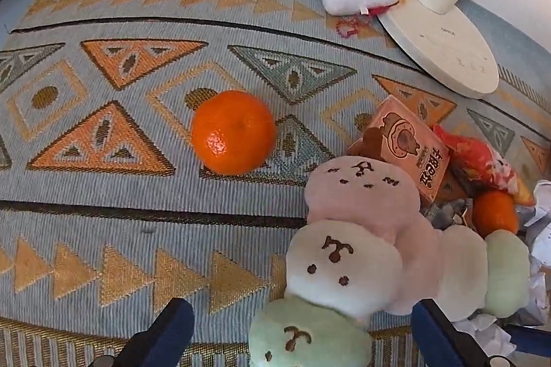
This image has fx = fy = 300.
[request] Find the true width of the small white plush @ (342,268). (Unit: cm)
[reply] Approximately 4.7 centimetres.
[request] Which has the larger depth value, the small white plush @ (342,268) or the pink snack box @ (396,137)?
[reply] The pink snack box.
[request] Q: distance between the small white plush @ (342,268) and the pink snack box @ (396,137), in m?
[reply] Approximately 0.088 metres.
